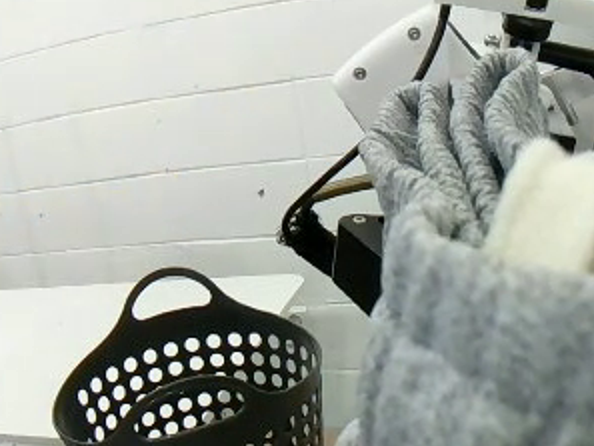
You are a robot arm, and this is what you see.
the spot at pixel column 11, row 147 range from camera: 6.3 feet
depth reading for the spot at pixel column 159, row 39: 5.7 feet
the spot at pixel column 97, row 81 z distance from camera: 5.9 feet
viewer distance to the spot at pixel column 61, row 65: 6.0 feet
